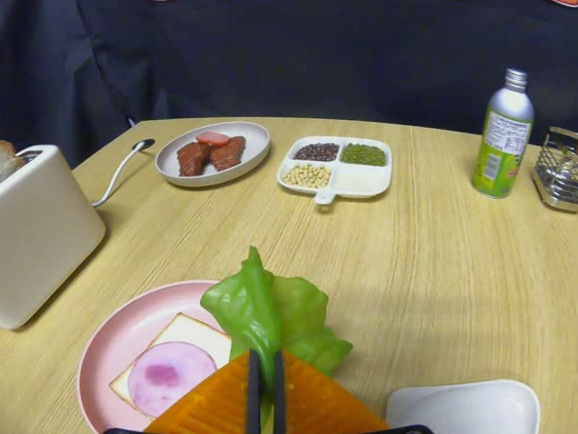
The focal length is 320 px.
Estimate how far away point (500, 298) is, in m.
0.248
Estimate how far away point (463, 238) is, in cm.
31.8
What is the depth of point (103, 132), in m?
0.996
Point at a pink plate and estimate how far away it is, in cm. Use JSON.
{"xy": [139, 318], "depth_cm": 29.0}
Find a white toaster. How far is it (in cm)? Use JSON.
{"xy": [6, 248], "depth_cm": 26.8}
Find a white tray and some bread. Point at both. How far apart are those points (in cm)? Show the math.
White tray: pixel (357, 179), depth ≈ 41.8 cm
Bread: pixel (187, 331), depth ≈ 24.0 cm
Difference in the image plane ≈ 25.0 cm
Depth difference = 41.8 − 24.0 = 17.8 cm
Distance = √(difference in the image plane² + depth difference²) = √(25.0² + 17.8²) = 30.7 cm
